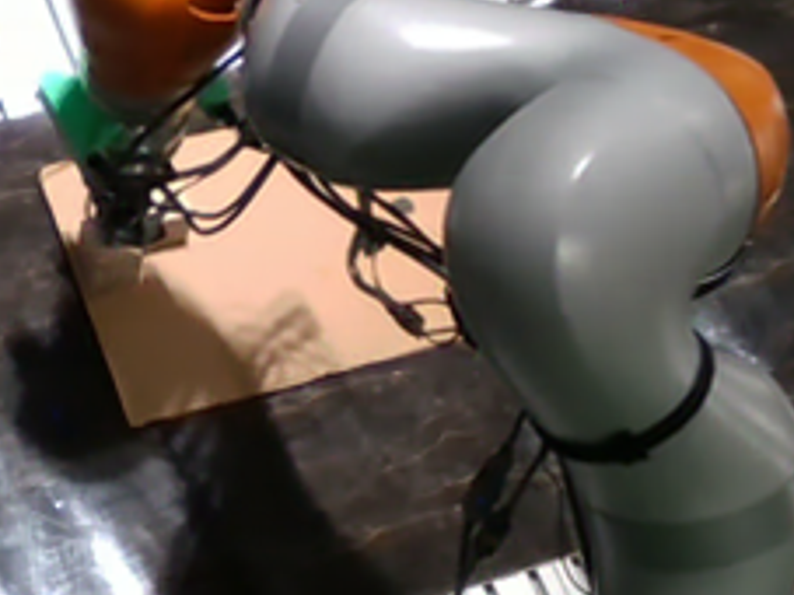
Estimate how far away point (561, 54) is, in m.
0.90
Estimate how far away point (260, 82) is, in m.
0.98
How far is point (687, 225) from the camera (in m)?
0.82
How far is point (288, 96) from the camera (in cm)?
96.7
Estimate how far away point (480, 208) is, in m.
0.83
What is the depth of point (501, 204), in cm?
81.8
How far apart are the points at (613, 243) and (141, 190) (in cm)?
58.6
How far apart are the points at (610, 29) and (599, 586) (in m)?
0.33
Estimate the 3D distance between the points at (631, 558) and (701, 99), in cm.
26.7
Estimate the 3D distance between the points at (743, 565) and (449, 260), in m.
0.25
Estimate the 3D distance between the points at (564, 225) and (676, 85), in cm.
10.9
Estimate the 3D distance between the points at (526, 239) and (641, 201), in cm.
6.1
